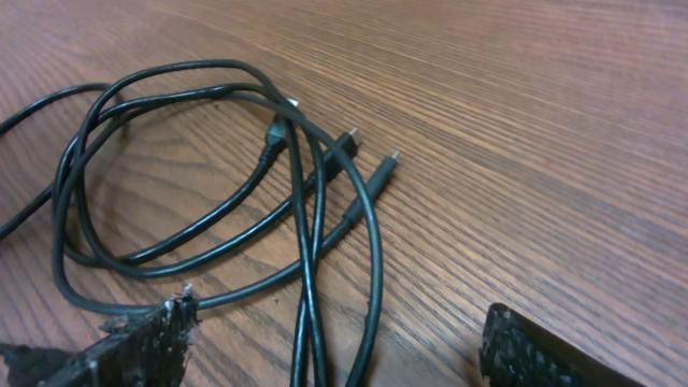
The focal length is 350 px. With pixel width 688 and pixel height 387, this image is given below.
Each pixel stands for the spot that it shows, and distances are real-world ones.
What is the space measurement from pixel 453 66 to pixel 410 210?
10.7cm

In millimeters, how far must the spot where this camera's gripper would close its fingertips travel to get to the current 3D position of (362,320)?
32

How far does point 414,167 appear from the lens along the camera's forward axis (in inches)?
6.43

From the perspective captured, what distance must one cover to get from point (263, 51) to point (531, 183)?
20.3 centimetres

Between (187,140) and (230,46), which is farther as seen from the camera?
(230,46)

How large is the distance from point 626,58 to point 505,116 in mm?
78

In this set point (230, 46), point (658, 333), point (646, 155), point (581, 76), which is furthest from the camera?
point (230, 46)

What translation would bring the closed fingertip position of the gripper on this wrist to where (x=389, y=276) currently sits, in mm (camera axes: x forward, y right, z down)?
(37, 19, -3)

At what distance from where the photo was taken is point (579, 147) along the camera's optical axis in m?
0.15

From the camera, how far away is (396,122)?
7.25 inches

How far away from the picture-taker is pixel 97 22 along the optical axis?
35.6cm

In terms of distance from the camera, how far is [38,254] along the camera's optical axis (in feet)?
0.56

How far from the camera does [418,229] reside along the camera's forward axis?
0.14 m

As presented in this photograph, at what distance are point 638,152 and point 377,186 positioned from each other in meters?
0.11

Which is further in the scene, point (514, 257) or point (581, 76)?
point (581, 76)

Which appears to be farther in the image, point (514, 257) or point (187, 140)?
point (187, 140)

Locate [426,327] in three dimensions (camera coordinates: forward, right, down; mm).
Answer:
(119, 29, 46)

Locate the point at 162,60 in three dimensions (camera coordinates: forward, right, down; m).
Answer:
(0.275, -0.141, -0.104)

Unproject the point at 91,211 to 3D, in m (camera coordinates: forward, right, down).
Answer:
(0.183, -0.132, 0.010)

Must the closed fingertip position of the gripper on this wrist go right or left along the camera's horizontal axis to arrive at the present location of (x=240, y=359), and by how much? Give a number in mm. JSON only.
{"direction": "left", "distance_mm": 35}

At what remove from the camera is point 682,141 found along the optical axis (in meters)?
0.15

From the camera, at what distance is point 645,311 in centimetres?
11.0

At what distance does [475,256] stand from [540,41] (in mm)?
153

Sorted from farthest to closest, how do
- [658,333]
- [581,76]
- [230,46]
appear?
[230,46], [581,76], [658,333]

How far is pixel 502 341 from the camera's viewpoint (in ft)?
0.27

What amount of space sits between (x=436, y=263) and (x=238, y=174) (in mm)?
108

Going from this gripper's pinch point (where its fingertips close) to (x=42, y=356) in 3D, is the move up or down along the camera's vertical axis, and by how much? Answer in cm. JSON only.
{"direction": "down", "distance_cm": 2.9}
